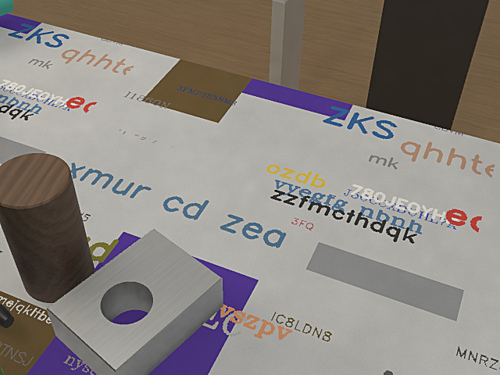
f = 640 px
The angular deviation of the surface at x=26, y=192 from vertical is 90 deg.
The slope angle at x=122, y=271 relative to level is 0 deg.
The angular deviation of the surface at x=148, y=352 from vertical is 0 deg.
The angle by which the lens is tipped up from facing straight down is 46 deg.
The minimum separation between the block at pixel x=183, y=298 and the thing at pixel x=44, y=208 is 10 mm.
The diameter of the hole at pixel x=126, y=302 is 23 mm.
